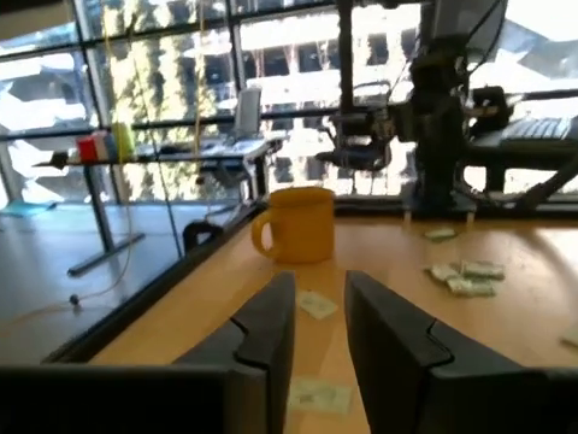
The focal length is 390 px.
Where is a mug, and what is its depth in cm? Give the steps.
Location: (298, 216)
Endpoints: (252, 225), (334, 225)
Apparent size = 334 - 252 = 82 px
Physical size ≈ 12.2 cm
Distance from the camera = focal length * physical size / apparent size = 390 * 12.2 / 82 = 58.0 cm
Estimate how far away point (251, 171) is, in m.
2.508
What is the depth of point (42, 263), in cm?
292.7
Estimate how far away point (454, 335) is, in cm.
6.8
